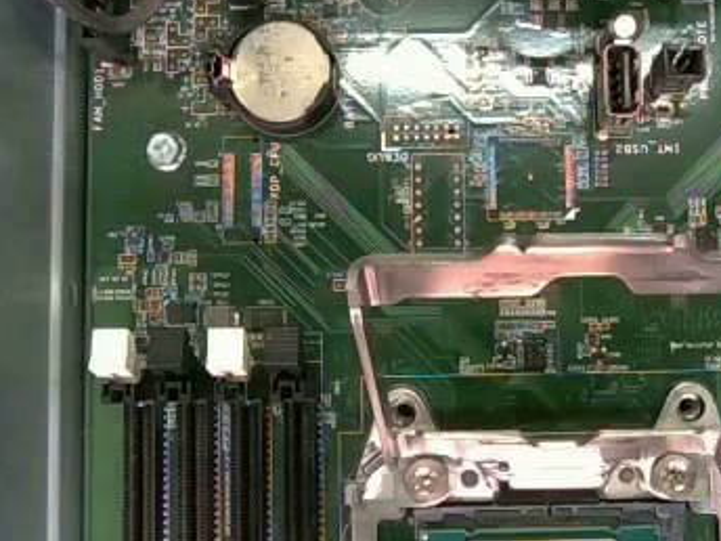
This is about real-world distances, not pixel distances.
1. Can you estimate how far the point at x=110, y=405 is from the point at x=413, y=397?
~5.9cm
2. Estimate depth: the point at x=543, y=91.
~16.3cm
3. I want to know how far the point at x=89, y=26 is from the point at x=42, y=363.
~6.2cm
